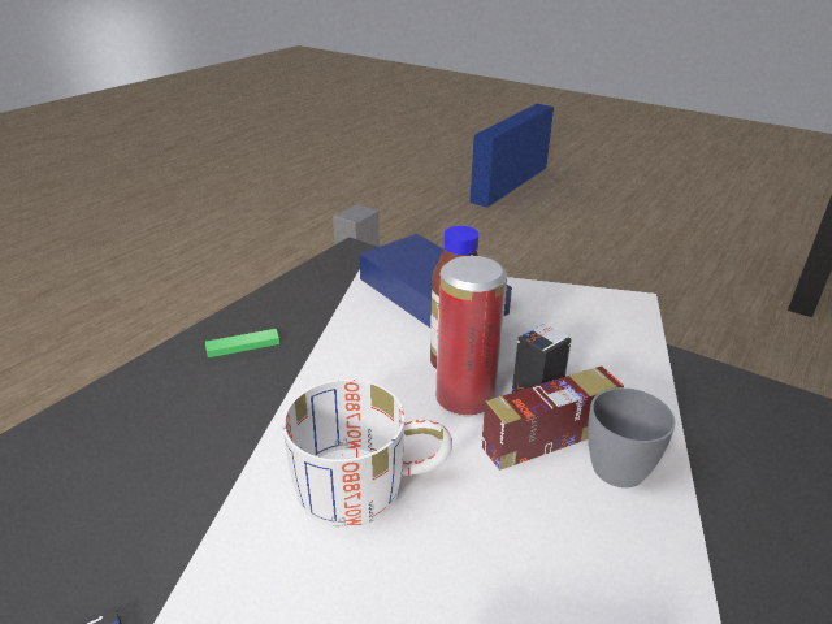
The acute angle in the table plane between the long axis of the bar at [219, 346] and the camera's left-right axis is 20 degrees.
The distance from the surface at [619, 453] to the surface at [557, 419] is 57 mm.
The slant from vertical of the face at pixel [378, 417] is 2 degrees.
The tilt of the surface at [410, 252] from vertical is 90 degrees.
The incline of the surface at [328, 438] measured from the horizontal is 84 degrees.
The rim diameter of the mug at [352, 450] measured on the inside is 82 mm.
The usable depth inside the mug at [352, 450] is 67 mm.
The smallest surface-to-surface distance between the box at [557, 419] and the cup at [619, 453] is 6 mm.
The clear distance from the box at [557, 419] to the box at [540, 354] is 12 mm.
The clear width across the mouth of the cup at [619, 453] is 57 mm.
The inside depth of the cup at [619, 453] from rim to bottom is 52 mm.
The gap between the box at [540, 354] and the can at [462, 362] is 14 mm.
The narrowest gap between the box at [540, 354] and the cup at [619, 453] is 50 mm.
